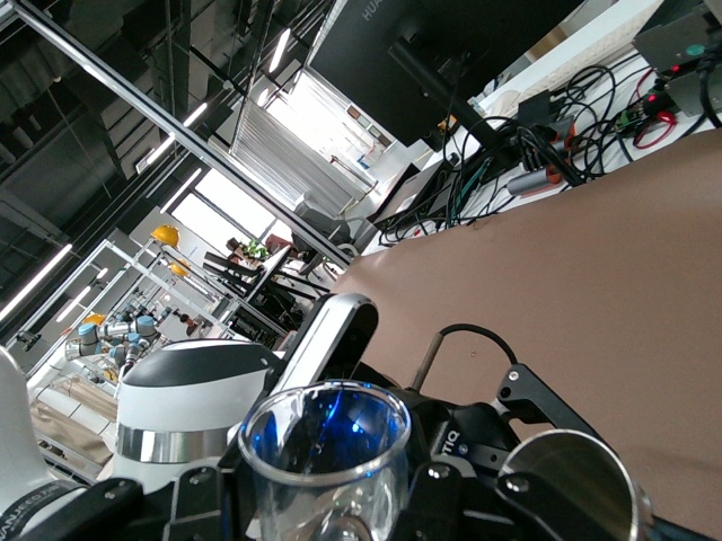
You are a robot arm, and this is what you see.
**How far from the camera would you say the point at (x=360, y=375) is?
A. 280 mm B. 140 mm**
A.

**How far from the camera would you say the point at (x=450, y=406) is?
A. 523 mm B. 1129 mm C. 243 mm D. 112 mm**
C.

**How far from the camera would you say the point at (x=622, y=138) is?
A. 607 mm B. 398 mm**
A.

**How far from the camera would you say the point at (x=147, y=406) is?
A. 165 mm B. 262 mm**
B.

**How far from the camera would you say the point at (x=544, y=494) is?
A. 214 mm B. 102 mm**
B.

